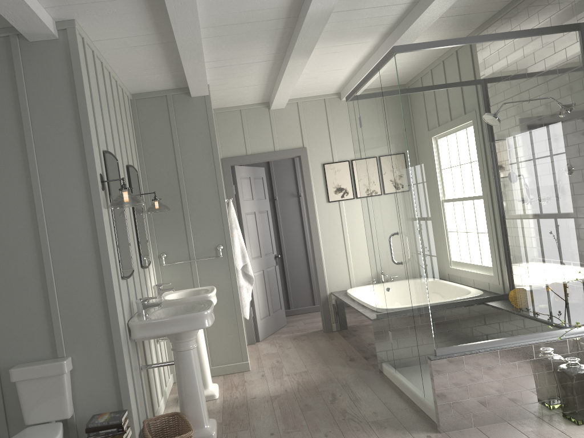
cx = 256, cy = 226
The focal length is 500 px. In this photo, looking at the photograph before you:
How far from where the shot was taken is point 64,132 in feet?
9.96

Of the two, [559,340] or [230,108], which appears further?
[230,108]

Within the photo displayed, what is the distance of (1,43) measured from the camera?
9.88 ft

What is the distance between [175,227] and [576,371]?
11.0 ft

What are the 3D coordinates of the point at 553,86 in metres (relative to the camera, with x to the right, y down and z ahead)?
(1.84, -0.87, 3.12)

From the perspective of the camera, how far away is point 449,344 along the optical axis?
3.09 m

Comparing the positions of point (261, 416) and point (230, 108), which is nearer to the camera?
point (261, 416)

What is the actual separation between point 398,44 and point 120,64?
2230 mm

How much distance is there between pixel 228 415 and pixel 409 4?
129 inches

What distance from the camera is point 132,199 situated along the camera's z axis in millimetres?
3087

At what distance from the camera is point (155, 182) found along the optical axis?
4817 millimetres

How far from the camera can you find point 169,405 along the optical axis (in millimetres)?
4217

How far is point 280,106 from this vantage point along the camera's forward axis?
5.78m

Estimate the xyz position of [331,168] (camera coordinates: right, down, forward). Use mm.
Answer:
(876, -687, 5935)

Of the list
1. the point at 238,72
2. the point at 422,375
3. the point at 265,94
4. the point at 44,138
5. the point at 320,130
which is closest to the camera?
the point at 44,138

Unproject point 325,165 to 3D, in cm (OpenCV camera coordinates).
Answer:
(81, -72, 593)

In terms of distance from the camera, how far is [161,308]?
3702 mm

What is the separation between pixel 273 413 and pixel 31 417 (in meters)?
1.66

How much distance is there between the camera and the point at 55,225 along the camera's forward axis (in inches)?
120

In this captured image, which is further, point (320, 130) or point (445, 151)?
point (320, 130)

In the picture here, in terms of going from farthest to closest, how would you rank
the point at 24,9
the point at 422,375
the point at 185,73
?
the point at 185,73
the point at 422,375
the point at 24,9

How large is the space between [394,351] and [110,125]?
276 cm

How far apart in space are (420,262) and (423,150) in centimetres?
69
